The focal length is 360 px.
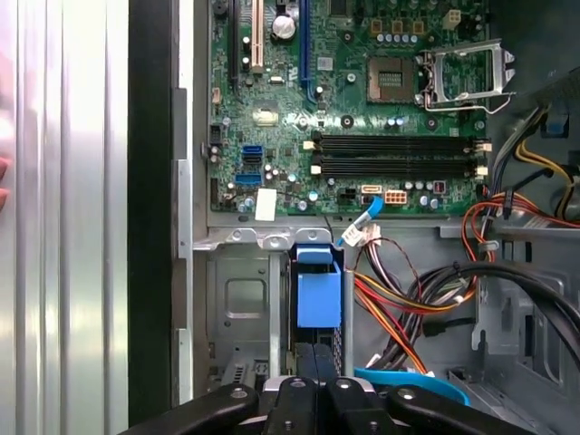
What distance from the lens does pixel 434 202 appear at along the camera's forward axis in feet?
1.022

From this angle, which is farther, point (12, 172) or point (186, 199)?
point (12, 172)

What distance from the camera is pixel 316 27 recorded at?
12.53 inches

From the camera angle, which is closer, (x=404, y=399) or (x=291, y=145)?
(x=404, y=399)

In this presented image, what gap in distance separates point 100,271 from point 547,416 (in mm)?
377

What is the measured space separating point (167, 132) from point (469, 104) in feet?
0.879

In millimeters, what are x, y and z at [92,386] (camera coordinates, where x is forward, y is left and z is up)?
(331, 184, -153)

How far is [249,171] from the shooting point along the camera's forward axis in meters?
0.313

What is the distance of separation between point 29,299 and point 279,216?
0.244 metres

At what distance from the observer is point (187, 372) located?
163 mm

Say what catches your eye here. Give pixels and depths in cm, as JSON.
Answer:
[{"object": "motherboard", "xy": [362, 99], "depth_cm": 31.8}]

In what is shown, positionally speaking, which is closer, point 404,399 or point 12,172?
point 404,399

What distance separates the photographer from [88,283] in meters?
0.330

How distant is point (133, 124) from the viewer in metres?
0.155

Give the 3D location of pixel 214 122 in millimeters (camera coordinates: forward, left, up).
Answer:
(313, 66, 87)

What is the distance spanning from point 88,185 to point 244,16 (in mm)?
207

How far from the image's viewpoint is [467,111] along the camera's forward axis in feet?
1.020

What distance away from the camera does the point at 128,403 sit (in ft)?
0.510
